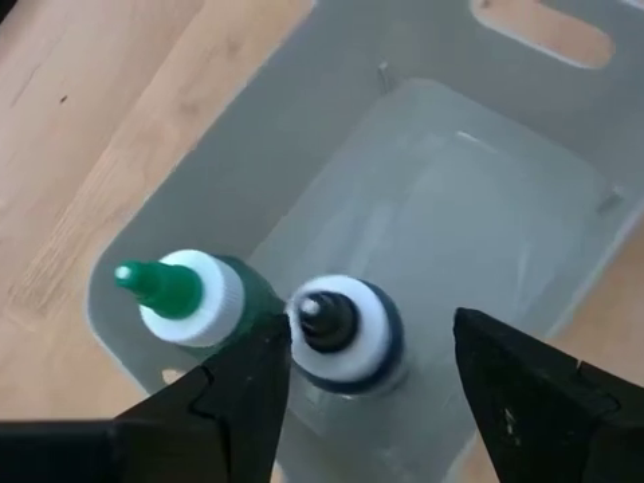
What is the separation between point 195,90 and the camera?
0.270m

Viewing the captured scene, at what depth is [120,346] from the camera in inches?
5.62

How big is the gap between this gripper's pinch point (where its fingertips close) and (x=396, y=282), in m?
0.098

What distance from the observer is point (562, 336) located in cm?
18.3

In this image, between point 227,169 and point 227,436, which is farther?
point 227,169

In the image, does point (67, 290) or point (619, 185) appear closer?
point (619, 185)

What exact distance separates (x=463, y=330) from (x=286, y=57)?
0.417 ft

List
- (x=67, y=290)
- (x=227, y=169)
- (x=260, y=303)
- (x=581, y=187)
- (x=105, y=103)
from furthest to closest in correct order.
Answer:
(x=105, y=103) > (x=67, y=290) > (x=581, y=187) > (x=227, y=169) > (x=260, y=303)

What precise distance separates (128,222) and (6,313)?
0.544 ft

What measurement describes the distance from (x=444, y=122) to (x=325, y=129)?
0.061 meters

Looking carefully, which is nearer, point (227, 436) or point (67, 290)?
point (227, 436)

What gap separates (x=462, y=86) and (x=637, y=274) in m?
0.120

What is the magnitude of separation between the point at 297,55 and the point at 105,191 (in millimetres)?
155

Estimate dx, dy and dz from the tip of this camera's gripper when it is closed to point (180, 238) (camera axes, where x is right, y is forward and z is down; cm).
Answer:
(-6.7, 6.0, -2.1)

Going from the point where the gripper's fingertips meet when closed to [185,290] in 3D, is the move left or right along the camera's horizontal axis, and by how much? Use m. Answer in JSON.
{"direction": "left", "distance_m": 0.047}

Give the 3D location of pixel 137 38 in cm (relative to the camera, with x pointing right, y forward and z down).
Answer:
(-12.4, 29.4, -13.7)

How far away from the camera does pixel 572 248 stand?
0.191 m

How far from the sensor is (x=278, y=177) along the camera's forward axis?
0.210 meters

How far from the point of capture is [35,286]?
0.255 m

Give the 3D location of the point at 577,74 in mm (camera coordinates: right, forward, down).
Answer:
(109, 182, -71)

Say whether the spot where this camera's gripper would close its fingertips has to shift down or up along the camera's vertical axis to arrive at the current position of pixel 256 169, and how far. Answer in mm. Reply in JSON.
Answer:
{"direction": "up", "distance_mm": 52}

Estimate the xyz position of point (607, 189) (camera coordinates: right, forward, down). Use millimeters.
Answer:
(130, 194, -23)

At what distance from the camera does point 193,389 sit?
66 mm

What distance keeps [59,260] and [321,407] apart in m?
0.177

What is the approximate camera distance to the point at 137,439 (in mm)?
38

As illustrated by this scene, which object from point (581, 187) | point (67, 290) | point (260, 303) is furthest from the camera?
point (67, 290)

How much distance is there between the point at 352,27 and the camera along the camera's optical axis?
0.652 feet
